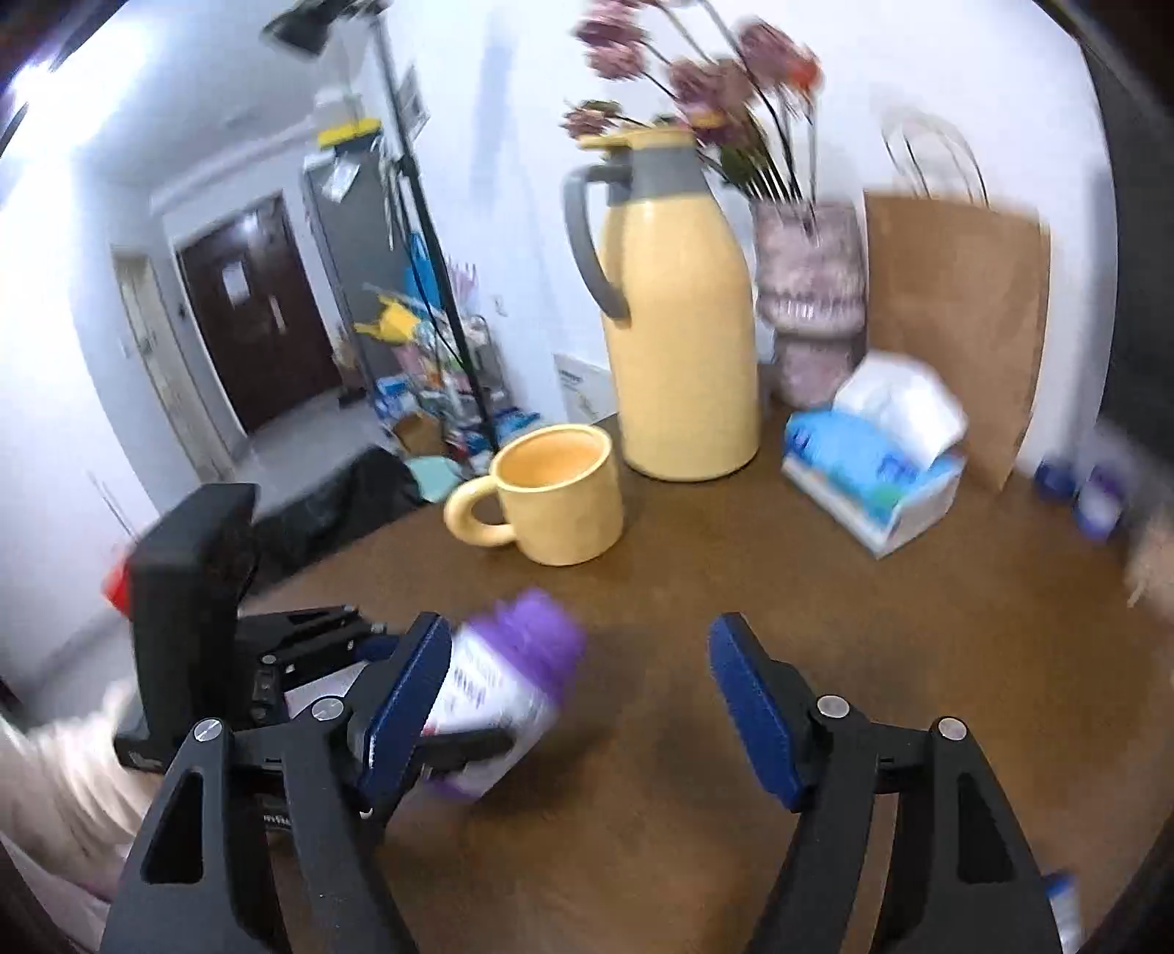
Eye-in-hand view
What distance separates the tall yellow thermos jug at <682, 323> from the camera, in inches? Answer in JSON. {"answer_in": 13}
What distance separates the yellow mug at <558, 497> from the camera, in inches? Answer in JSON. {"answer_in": 12}
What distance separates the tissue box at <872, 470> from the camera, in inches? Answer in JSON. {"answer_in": 11}
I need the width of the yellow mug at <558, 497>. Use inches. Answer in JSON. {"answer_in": 5}
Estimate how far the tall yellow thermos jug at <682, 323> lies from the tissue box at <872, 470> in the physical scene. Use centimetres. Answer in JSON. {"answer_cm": 18}
